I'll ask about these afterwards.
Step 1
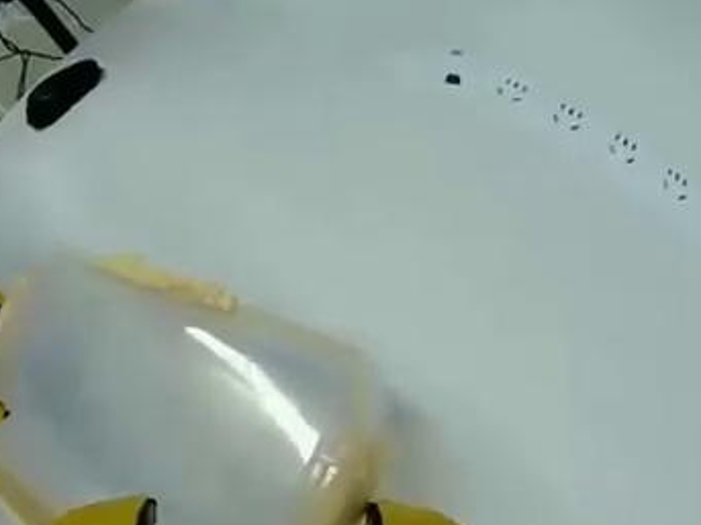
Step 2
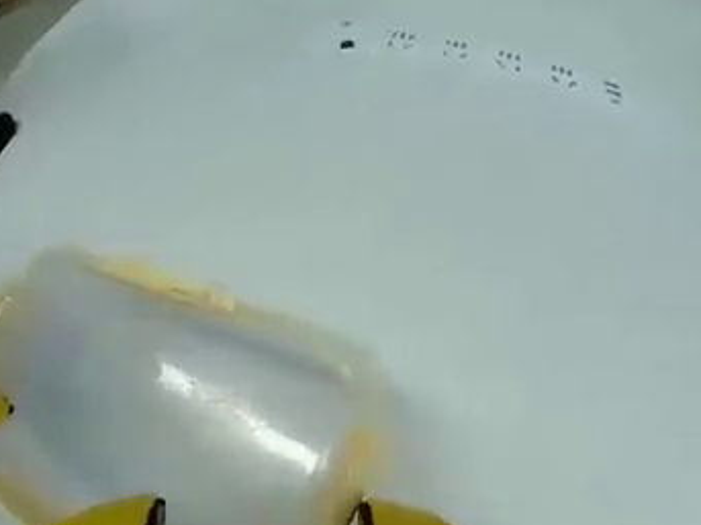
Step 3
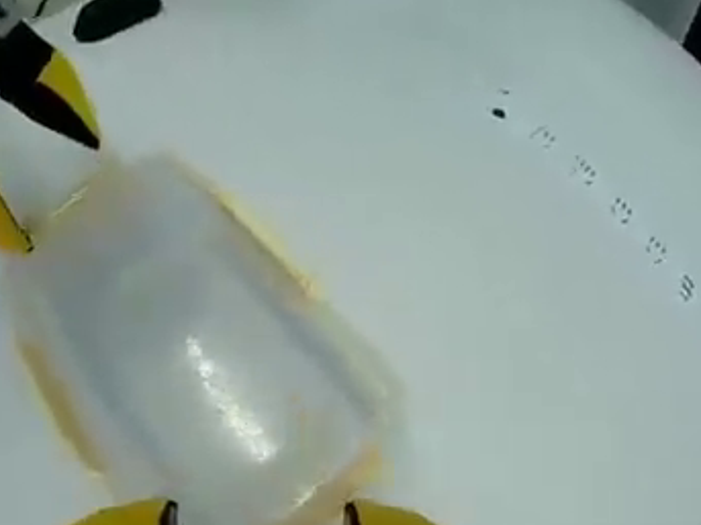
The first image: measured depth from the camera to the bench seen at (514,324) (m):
0.200
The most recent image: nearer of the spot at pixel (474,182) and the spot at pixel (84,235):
spot at pixel (84,235)
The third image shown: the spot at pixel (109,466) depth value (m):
0.179
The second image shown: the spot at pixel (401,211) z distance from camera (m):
0.235
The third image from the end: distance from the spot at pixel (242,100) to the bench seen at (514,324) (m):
0.247
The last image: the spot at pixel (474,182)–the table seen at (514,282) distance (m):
0.076
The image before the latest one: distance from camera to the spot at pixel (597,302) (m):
0.200
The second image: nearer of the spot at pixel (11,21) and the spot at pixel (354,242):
spot at pixel (354,242)
